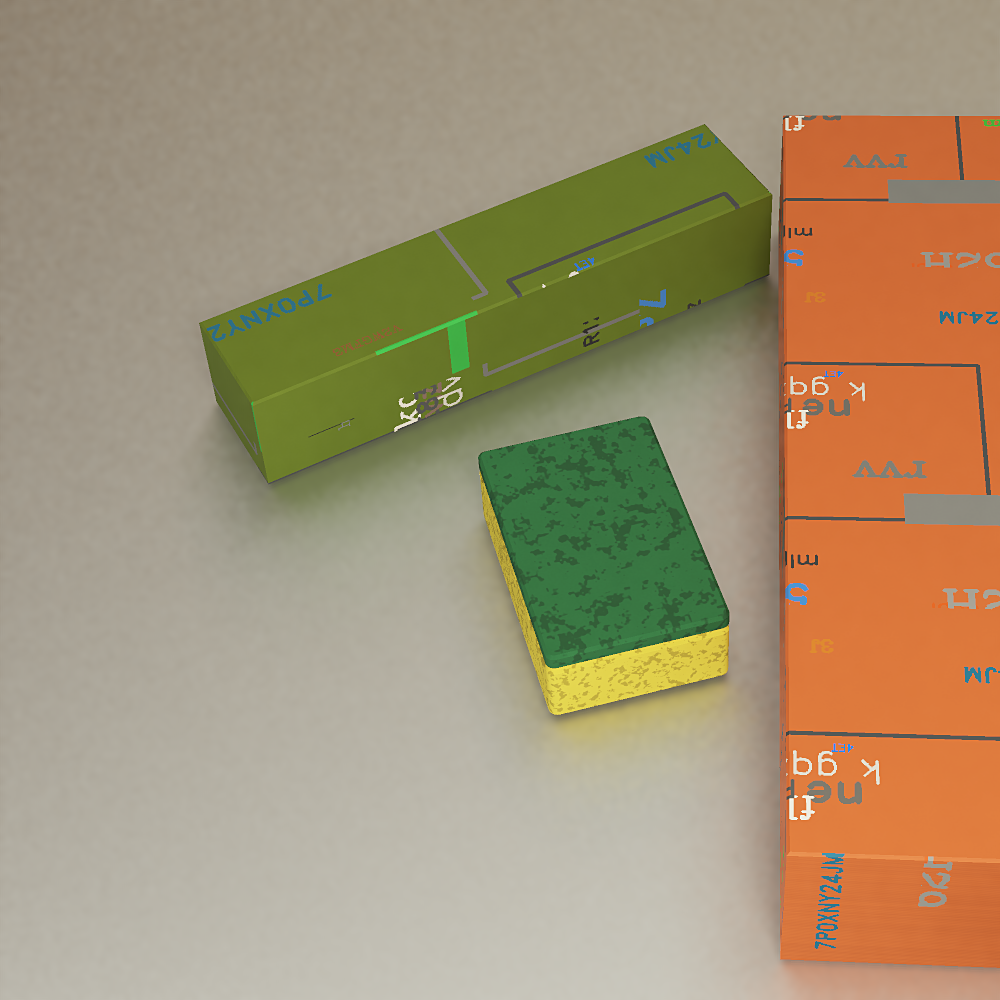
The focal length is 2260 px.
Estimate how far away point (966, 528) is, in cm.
65.8
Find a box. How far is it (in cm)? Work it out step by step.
Position in the image: (486, 301)
Endpoints: (221, 408), (767, 190)
Apparent size = sqrt((767 - 221)^2 + (408 - 190)^2) = 588 px
Real size: about 20.3 cm
Depth = focal length * real size / apparent size = 2260 * 20.3 / 588 = 78.0 cm
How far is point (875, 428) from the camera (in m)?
0.686
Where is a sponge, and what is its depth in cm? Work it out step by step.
Position in the image: (603, 565)
Endpoints: (510, 594), (695, 532)
Apparent size = sqrt((695 - 510)^2 + (594 - 532)^2) = 195 px
Real size: about 6.0 cm
Depth = focal length * real size / apparent size = 2260 * 6.0 / 195 = 69.5 cm
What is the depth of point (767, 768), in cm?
67.2
